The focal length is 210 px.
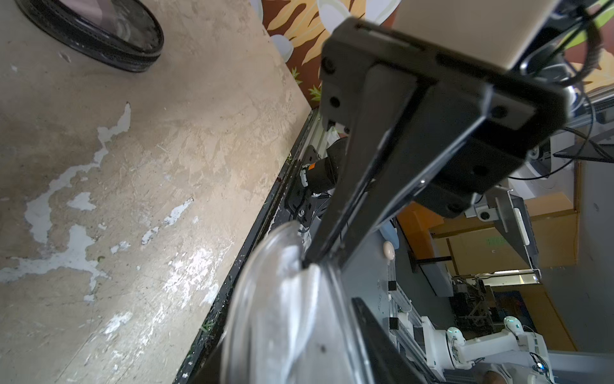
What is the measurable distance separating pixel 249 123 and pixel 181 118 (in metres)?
0.12

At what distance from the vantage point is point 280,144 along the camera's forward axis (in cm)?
44.0

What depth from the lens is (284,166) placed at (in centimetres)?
43.3

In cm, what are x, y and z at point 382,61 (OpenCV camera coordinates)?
(3.2, -5.1, 9.1)

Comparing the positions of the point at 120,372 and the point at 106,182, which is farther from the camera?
the point at 106,182

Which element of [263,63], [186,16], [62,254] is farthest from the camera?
[263,63]

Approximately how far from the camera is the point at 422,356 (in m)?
0.71

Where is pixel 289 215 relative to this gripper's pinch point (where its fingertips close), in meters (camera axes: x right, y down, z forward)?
(-0.029, -0.006, 0.307)

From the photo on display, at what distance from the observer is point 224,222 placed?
0.29m

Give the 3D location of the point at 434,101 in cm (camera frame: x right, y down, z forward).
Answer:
(4.8, -3.1, 8.0)

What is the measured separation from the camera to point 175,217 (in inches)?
9.36

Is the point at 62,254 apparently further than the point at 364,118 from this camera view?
Yes

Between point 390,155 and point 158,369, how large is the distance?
0.26m

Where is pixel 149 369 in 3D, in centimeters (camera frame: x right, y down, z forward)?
(-13.5, 14.6, 18.6)

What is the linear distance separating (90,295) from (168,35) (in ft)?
1.00

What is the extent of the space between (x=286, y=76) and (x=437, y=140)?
540mm

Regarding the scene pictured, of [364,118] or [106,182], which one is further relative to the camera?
[106,182]

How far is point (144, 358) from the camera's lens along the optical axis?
0.18 meters

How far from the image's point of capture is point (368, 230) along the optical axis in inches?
2.93

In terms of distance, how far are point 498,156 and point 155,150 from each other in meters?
0.29

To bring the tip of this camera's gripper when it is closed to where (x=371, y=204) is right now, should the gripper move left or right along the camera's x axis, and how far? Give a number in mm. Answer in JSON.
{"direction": "right", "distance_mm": 23}

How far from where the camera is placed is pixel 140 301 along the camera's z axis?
0.19m

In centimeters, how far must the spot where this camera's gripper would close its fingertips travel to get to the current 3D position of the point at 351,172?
6.1

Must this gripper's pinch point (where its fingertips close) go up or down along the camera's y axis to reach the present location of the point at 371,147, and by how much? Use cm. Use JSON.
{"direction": "up", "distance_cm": 6.5}

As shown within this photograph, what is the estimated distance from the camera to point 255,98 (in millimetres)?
418

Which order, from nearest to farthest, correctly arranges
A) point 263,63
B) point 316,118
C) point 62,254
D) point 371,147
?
point 371,147 < point 62,254 < point 263,63 < point 316,118

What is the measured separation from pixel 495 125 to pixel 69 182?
11.52 inches
